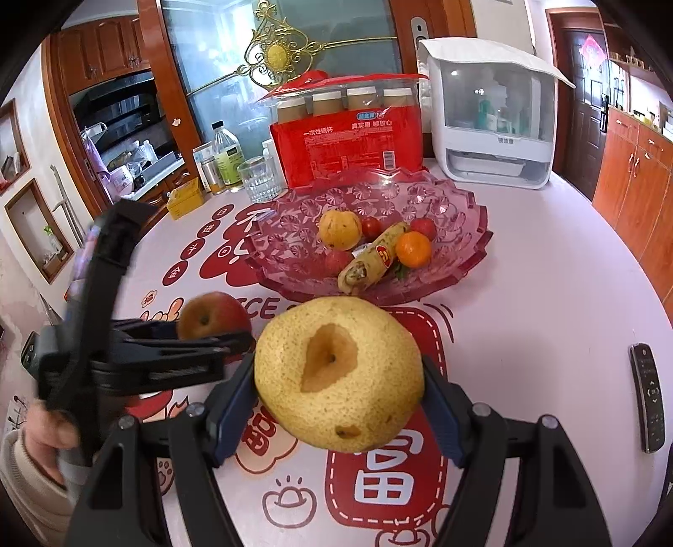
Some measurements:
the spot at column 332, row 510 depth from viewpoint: 0.141 metres
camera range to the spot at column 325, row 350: 0.094 metres
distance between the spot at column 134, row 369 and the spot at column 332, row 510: 0.167 metres
